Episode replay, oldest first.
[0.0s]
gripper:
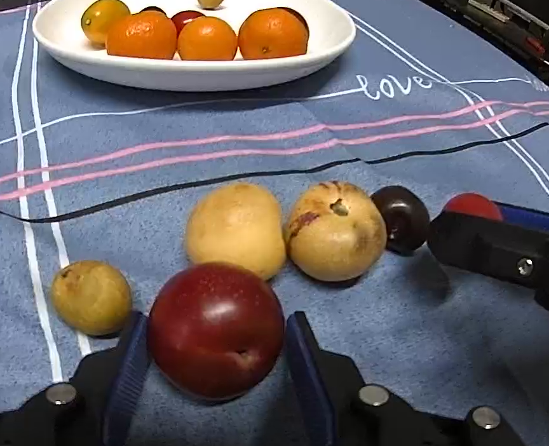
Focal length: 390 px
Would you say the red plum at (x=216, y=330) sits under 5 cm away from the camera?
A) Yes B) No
B
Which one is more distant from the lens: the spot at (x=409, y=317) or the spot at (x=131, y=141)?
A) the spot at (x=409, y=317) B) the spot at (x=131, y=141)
B
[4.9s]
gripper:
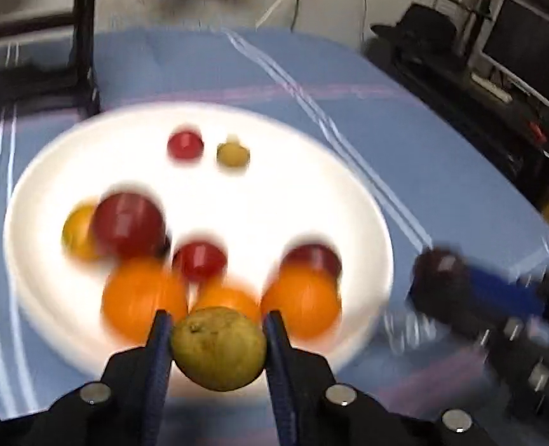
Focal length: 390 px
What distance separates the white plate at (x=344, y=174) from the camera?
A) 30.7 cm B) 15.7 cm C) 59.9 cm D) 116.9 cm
A
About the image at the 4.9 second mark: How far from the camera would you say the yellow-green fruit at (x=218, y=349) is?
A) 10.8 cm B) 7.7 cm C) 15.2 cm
A
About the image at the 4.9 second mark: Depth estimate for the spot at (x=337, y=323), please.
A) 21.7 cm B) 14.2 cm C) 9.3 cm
A
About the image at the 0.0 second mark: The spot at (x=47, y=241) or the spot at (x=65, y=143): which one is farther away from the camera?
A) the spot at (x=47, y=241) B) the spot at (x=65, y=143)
B
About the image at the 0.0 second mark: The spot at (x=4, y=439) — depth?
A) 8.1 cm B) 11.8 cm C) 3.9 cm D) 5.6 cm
D
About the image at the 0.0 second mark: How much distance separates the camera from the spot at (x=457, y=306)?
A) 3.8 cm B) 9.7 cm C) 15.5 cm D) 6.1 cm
C
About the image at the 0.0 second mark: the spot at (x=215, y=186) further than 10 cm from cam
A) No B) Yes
B
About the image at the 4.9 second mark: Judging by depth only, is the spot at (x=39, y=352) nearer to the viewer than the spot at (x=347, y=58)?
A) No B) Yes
B
